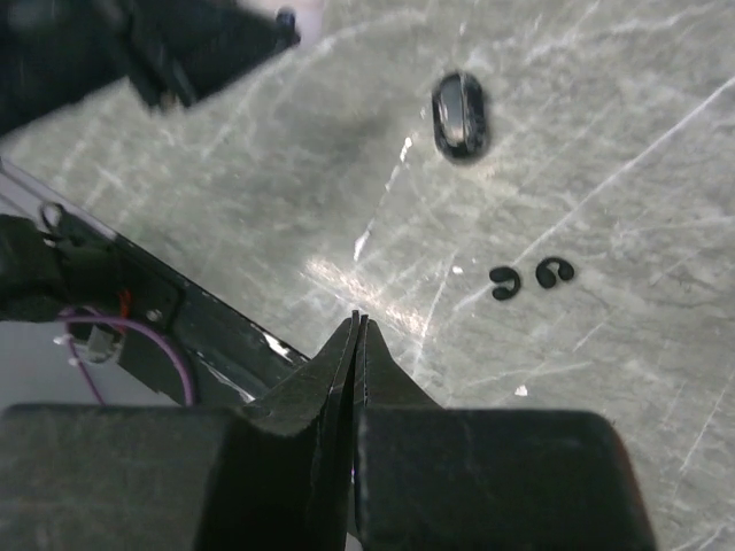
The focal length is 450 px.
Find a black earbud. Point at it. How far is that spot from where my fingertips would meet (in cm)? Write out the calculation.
Where the fingertips would meet: at (359, 329), depth ≈ 14.9 cm
Black earbud: at (544, 276), depth ≈ 33.7 cm
Ahead = object depth − fingertip depth = 33.7 − 14.9 = 18.8 cm
Right of the fingertips ≈ 13.2 cm
Down from the fingertips ≈ -1.6 cm
Total distance = √(ahead² + right² + down²) = √(18.8² + 13.2² + (-1.6)²) = 23.0 cm
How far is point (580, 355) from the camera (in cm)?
33.5
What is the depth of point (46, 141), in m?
0.538
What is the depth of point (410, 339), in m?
0.381
